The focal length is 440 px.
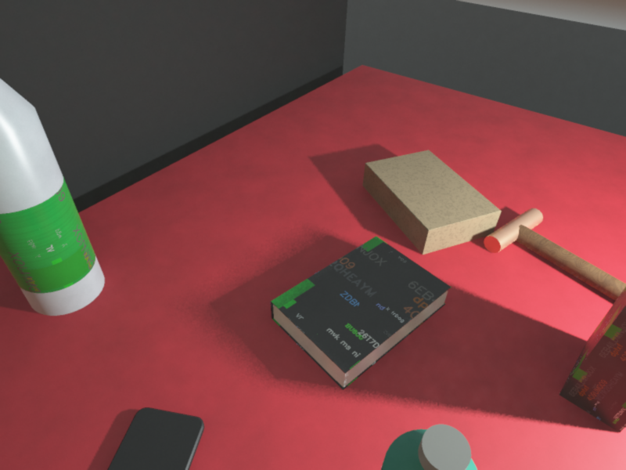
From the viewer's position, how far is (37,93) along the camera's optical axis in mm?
625

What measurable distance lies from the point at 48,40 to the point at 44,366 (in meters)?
0.440

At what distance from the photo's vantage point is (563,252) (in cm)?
59.9

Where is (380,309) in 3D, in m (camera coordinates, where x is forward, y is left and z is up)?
(0.505, -0.078, -0.086)

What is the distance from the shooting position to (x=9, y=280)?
56.9 cm

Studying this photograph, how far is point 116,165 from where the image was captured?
77.9cm

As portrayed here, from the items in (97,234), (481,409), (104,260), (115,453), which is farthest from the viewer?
(97,234)

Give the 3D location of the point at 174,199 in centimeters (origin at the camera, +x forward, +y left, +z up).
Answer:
(71.1, 22.5, 5.8)

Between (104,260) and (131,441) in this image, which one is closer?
(131,441)

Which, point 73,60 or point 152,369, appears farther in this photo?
point 73,60

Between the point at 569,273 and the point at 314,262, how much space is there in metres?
0.350

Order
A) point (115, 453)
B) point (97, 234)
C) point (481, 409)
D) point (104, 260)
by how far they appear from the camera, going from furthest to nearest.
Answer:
point (97, 234)
point (104, 260)
point (481, 409)
point (115, 453)

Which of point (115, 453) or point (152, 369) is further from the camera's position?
point (152, 369)

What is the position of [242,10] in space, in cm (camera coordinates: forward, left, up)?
(86.8, 13.9, 44.4)

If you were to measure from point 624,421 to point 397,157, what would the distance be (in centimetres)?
46.9

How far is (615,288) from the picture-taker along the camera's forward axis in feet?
1.821

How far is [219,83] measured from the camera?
0.896 metres

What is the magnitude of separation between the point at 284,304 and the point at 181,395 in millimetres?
144

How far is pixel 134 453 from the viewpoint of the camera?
0.401 m

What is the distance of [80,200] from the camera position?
74.8 centimetres

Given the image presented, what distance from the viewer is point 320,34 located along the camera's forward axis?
3.617 feet

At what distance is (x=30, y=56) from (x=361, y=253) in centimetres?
52.4

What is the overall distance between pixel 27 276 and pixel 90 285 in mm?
69
